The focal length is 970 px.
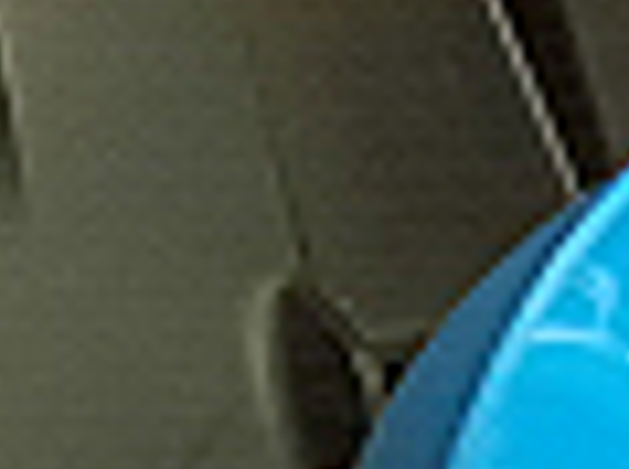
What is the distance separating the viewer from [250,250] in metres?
0.448

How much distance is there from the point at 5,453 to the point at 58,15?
204 mm

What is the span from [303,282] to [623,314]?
10.51 inches

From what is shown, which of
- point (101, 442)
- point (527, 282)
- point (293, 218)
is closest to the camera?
point (527, 282)

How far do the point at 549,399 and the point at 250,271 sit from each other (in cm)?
27.2

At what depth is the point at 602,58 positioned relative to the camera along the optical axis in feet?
1.866

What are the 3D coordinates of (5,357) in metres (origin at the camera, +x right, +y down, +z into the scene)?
(-0.131, 0.052, 0.395)

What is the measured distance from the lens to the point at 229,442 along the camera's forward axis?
1.371ft

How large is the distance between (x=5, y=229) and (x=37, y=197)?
21 mm

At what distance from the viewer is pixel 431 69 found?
1.863ft

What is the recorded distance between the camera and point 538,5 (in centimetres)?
58.1

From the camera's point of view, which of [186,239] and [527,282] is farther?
[186,239]

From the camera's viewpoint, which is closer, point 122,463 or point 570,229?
point 570,229

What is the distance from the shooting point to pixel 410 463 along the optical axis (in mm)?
144

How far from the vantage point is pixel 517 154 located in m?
0.569

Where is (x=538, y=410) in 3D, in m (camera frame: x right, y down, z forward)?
(0.040, 0.032, 0.182)

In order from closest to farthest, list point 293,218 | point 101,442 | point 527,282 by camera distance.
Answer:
1. point 527,282
2. point 101,442
3. point 293,218

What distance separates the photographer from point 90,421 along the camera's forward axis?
15.75 inches

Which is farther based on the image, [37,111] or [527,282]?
[37,111]

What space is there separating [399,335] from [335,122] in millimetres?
120

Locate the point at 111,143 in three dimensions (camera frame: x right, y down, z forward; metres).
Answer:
(-0.094, -0.042, 0.439)

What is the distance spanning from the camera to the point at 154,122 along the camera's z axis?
45.0cm
